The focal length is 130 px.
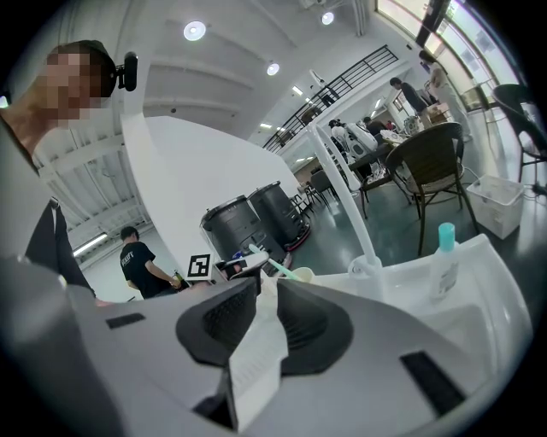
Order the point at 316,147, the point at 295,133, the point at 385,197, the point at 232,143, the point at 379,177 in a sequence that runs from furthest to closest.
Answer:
the point at 295,133
the point at 232,143
the point at 385,197
the point at 379,177
the point at 316,147

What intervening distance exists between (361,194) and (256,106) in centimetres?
662.4

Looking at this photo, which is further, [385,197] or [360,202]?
[360,202]

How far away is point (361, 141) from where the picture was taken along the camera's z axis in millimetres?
1021

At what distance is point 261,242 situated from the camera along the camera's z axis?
4.623 ft

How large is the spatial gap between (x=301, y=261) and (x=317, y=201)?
115.06 inches

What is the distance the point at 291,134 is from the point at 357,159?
18.011ft

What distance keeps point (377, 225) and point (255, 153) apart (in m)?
3.188

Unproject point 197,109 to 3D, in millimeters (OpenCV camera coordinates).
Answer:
(-2940, -4495, 4027)

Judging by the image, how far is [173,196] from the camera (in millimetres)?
841

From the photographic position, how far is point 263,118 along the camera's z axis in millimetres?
5760

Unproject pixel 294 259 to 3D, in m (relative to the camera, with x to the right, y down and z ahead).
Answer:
(0.348, 0.546, 1.621)

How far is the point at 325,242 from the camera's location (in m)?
1.542

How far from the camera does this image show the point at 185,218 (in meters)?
0.853

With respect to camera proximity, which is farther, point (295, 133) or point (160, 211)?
point (295, 133)

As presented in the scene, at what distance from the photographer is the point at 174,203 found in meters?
0.834

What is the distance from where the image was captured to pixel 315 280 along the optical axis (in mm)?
269
